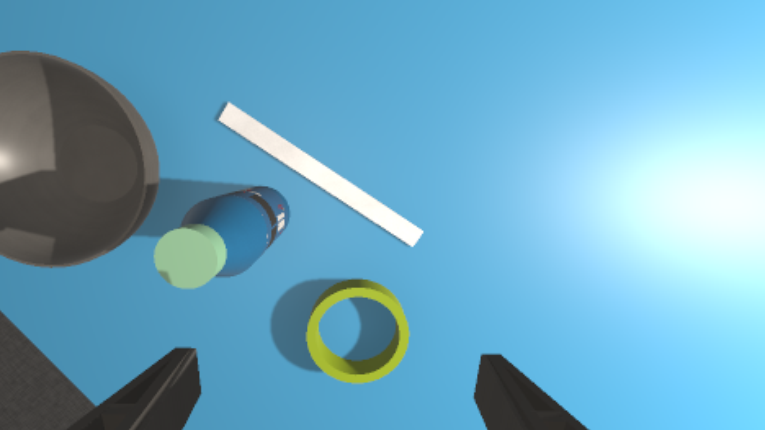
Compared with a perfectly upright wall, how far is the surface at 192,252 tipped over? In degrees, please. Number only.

90

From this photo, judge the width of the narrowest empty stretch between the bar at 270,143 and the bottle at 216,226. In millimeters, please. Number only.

25

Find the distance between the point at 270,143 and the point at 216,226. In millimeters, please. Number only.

142

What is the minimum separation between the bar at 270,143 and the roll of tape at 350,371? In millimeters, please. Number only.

47

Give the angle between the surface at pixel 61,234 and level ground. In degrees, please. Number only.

53

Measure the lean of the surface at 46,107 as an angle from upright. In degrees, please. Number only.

47

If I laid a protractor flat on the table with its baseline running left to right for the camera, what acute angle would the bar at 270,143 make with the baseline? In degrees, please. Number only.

34

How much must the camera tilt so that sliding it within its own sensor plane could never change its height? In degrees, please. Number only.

10

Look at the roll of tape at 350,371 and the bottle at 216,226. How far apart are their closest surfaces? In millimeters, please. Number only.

69

